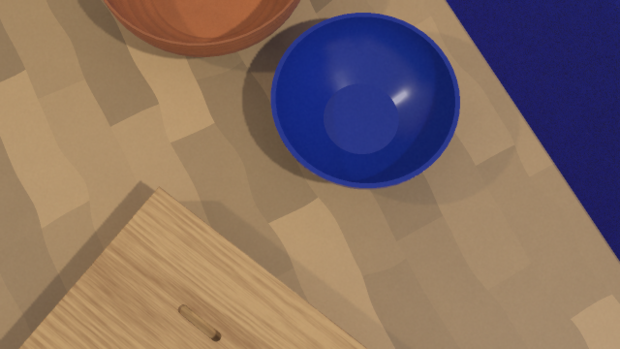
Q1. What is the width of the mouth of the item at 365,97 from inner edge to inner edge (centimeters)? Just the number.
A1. 10.3

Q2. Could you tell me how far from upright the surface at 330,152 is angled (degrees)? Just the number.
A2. 56

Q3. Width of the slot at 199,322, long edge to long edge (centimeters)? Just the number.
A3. 0.5

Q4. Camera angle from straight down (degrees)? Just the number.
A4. 17

